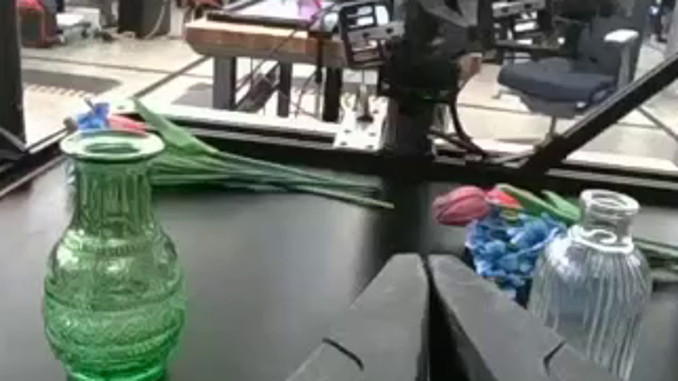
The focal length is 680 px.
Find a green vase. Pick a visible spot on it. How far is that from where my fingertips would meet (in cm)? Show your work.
Where the fingertips would meet: at (431, 291), depth: about 11.0 cm
Green vase: at (114, 306), depth: about 34.6 cm
Forward = object depth - fingertip depth = 34.6 - 11.0 = 23.6 cm
Right of the fingertips: about -13.9 cm
Down from the fingertips: about 4.9 cm
Distance = sqrt(forward^2 + right^2 + down^2) = sqrt(23.6^2 + (-13.9)^2 + 4.9^2) = 27.8 cm
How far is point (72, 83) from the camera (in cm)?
423.1
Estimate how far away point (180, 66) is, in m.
4.899
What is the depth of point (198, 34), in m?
1.733
